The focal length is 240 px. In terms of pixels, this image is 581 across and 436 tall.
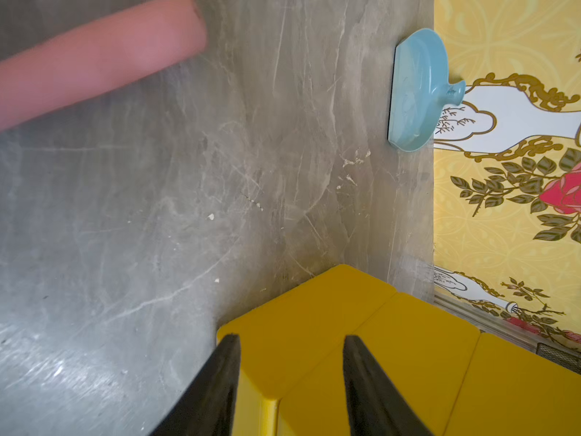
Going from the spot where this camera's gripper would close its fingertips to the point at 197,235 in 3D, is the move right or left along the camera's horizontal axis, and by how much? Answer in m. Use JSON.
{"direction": "left", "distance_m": 0.063}

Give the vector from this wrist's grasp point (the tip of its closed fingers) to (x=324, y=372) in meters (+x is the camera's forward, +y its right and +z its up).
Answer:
(0.069, 0.024, -0.048)

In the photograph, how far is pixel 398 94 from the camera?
1.043ft

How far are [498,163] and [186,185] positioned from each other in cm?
54.4

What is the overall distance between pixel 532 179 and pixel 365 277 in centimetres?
39.6

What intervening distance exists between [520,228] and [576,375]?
43.4 cm

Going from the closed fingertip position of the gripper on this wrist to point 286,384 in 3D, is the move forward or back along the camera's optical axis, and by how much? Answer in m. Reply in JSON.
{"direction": "forward", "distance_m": 0.060}

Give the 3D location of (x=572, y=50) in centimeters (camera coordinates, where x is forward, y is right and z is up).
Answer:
(30.7, 35.7, 19.8)

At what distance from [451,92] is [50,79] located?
468mm

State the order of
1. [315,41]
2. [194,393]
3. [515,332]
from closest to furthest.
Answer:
[194,393] < [315,41] < [515,332]

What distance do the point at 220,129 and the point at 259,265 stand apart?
4.41 inches

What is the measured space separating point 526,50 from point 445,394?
426 millimetres

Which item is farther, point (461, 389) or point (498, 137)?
point (498, 137)

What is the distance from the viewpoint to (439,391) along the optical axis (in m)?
0.160

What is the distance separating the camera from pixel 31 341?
118 mm

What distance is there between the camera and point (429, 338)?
202 millimetres

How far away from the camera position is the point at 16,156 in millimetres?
100

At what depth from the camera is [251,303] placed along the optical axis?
0.221 metres

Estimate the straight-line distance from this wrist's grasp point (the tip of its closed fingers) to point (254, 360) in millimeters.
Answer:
89

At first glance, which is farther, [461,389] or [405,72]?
[405,72]

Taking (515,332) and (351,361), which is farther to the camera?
(515,332)

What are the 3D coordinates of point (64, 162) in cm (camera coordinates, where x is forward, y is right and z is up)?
(11.0, -10.5, 2.4)

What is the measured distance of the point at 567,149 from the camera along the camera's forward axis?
1.240ft

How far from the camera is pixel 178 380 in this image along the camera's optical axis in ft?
0.607

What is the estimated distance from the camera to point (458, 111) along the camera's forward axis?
43.4 centimetres

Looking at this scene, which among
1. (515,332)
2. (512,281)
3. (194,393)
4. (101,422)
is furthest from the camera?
(515,332)

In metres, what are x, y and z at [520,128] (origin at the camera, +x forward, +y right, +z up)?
(0.396, 0.372, 0.136)
